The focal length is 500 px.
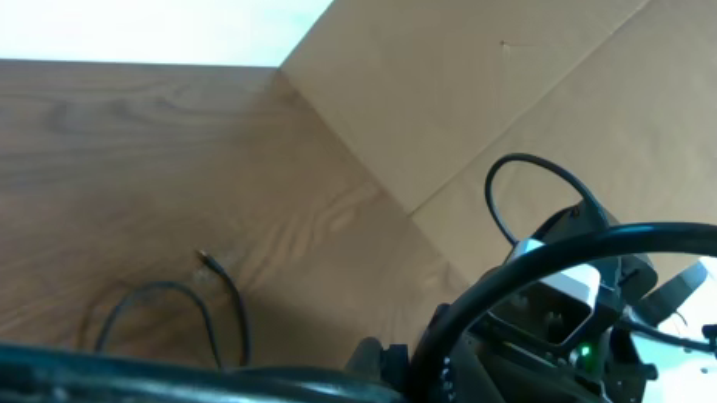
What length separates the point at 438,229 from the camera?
100.5 centimetres

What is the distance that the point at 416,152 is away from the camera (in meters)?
0.985

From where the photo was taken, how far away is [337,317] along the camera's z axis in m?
0.664

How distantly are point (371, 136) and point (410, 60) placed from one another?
16.9 cm

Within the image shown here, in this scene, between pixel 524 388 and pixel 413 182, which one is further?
pixel 413 182

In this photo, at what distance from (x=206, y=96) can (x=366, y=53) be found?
0.333 meters

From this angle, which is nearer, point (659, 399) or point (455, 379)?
point (455, 379)

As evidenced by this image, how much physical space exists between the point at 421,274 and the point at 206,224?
16.65 inches

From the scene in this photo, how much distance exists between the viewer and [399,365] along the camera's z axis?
0.087 m

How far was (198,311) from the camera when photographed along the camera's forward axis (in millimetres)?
522

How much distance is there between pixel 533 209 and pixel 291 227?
0.468 meters

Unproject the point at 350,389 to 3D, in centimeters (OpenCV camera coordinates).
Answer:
(-0.1, 2.6, 7.1)

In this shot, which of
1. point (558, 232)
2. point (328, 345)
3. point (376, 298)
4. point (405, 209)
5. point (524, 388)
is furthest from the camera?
point (405, 209)

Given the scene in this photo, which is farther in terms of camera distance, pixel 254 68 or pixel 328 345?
pixel 254 68

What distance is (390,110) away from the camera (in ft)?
3.236

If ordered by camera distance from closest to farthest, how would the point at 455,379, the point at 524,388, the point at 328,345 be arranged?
the point at 455,379 < the point at 524,388 < the point at 328,345

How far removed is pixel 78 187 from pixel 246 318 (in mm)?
210

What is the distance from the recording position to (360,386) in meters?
0.072

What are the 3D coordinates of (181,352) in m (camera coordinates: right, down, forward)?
(-0.158, 0.137, 0.478)

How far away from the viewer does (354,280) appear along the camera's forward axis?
0.746 metres

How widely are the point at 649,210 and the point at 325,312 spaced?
604mm

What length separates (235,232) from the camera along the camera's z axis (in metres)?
0.637

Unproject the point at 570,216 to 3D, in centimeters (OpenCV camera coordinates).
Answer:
(13.8, 1.0, 31.4)
